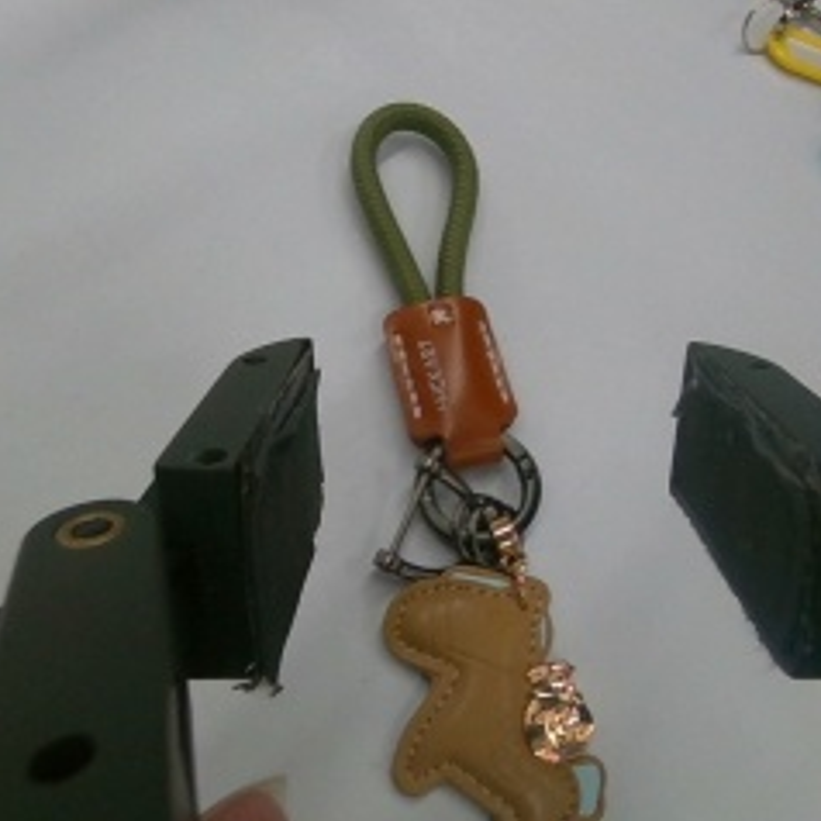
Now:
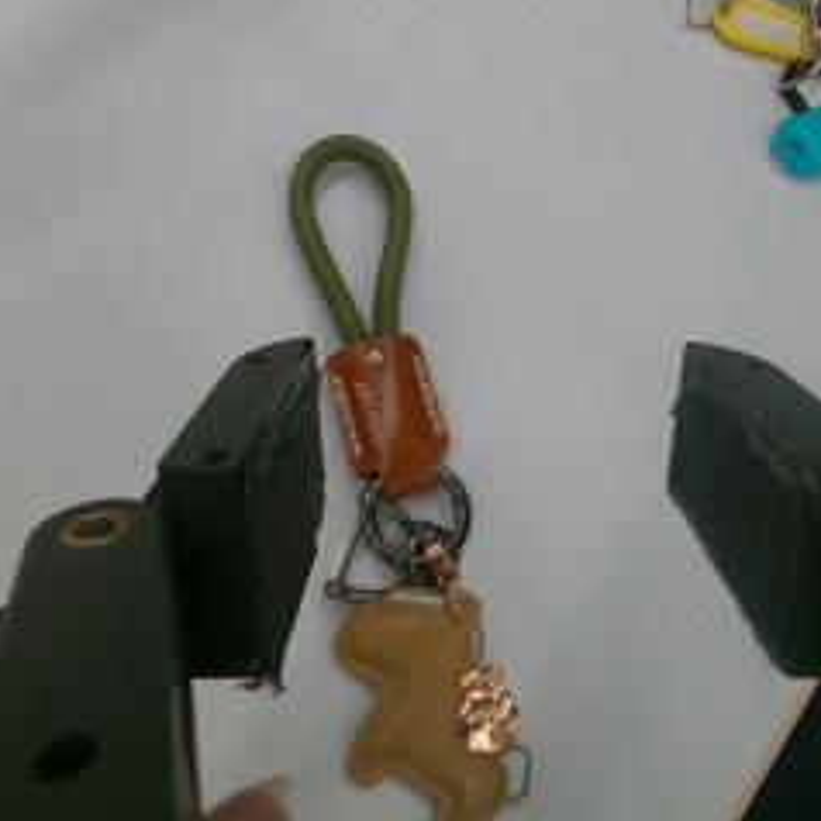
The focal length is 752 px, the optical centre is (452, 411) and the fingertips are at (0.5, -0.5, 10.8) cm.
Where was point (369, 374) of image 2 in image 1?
[433, 334]
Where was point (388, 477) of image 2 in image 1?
[450, 444]
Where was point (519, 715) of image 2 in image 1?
[591, 722]
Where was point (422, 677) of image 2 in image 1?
[483, 669]
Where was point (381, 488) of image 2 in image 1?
[442, 454]
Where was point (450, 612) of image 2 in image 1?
[516, 596]
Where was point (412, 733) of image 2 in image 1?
[470, 734]
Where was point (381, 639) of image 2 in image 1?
[437, 623]
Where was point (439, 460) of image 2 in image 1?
[506, 431]
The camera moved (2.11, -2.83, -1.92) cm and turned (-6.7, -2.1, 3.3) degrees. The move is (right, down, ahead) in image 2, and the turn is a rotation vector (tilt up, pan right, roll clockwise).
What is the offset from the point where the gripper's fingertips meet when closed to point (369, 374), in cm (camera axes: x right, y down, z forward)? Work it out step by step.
In image 1: (433, 334)
Lens distortion: small
Without the rotation = (433, 334) rotated by (6.7, 2.1, -3.3) degrees = (453, 244)
Parallax in y = 244 − 374 = -130 px
Pixels from centre = 244 − 411 = -167 px
Depth = (focal length × move down − pixels from centre × move ahead) / parallax = (752 × (-2.83) − (-167) × (-1.92)) / (-130) = (-2128.16 − 320.64) / (-130) = -2448.8 / (-130) = 18.8 cm
Right of the camera = (x − centre x) × depth / focal length = (369 − 452) × 18.8 / 752 = -2.1 cm
Down from the camera = (y − centre y) × depth / focal length = (374 − 411) × 18.8 / 752 = -0.9 cm
Offset = (right, down, depth) − fingertips = (-2.1, -0.9, 18.8) − (0.5, -0.5, 10.8) = (-2.6, -0.4, 8.0) cm
If I closed now, would that point be between the fingertips? no
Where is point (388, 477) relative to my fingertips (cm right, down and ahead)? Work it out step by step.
In image 1: (450, 444)
Lens distortion: small
Without the rotation = (450, 444) rotated by (6.7, 2.1, -3.3) degrees = (477, 355)
Parallax in y = 355 − 477 = -122 px
Pixels from centre = 355 − 411 = -56 px
Depth = (focal length × move down − pixels from centre × move ahead) / parallax = (752 × (-2.83) − (-56) × (-1.92)) / (-122) = (-2128.16 − 107.52) / (-122) = -2235.68 / (-122) = 18.3 cm
Right of the camera = (x − centre x) × depth / focal length = (388 − 452) × 18.3 / 752 = -1.6 cm
Down from the camera = (y − centre y) × depth / focal length = (477 − 411) × 18.3 / 752 = 1.6 cm
Offset = (right, down, depth) − fingertips = (-1.6, 1.6, 18.3) − (0.5, -0.5, 10.8) = (-2.1, 2.1, 7.5) cm
If I closed now, would that point be between the fingertips? no
